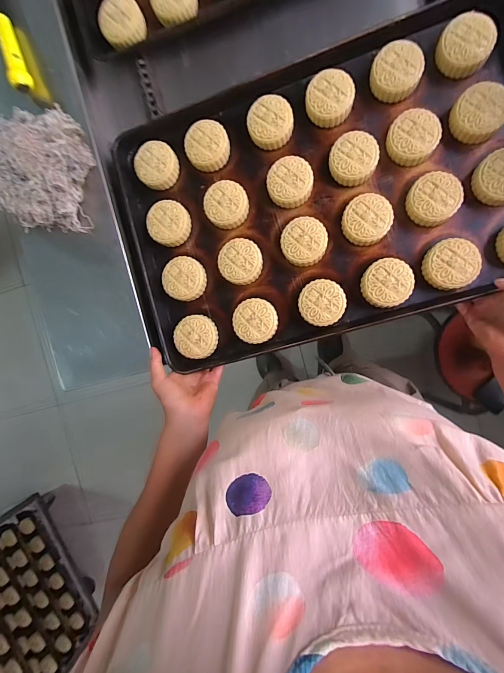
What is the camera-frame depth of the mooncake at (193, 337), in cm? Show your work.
Edge pixels: (172, 337), (218, 337)
Actual size across the view ≈ 7.1 cm
Size in the image = 218 - 172 = 46 px
Focal length ≈ 330 px
Distance from the camera = focal length * actual size / size in the image = 330 * 7.1 / 46 = 50.9 cm
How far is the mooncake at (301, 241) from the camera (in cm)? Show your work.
Edge pixels: (304, 216), (304, 267)
Actual size across the view ≈ 7.4 cm
Size in the image = 267 - 216 = 51 px
Distance from the camera = focal length * actual size / size in the image = 330 * 7.4 / 51 = 47.9 cm
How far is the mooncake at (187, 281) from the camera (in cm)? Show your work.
Edge pixels: (184, 255), (184, 301)
Actual size across the view ≈ 7.2 cm
Size in the image = 301 - 255 = 46 px
Distance from the camera = focal length * actual size / size in the image = 330 * 7.2 / 46 = 51.7 cm
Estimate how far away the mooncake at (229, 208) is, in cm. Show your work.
Edge pixels: (226, 179), (226, 229)
Actual size across the view ≈ 7.7 cm
Size in the image = 229 - 179 = 50 px
Distance from the camera = focal length * actual size / size in the image = 330 * 7.7 / 50 = 50.8 cm
